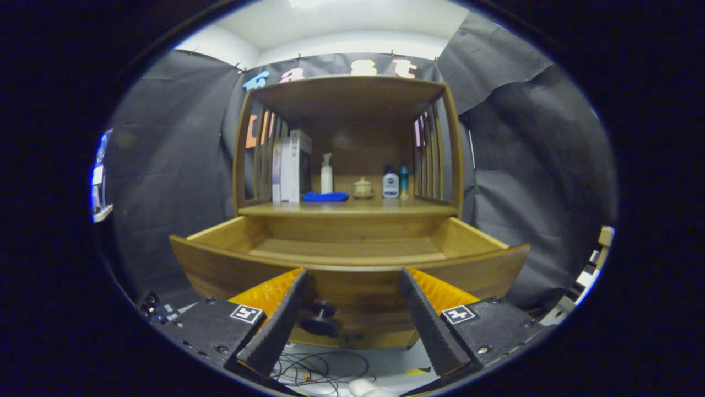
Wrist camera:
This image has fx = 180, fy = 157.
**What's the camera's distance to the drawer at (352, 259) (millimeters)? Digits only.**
380

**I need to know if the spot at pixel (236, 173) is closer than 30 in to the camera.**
Yes

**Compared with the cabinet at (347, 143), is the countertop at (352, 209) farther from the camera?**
No

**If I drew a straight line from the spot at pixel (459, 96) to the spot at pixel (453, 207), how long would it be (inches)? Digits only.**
37.8

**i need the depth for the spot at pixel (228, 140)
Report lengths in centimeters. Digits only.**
96.1

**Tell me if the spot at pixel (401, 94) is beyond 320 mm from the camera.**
Yes

